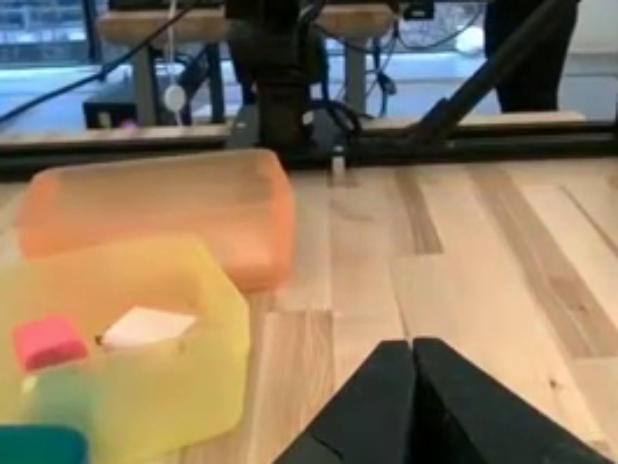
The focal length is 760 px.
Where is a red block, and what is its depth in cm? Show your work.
Pixel: (50, 343)
Edge pixels: (18, 350), (79, 334)
Apparent size = √((79 - 18)² + (350 - 334)²) = 63 px
Real size ≈ 3.3 cm
Distance from the camera = focal length · real size / apparent size = 760 · 3.3 / 63 = 39.8 cm
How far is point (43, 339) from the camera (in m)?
0.419
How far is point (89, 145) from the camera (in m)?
0.847
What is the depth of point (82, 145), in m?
0.847
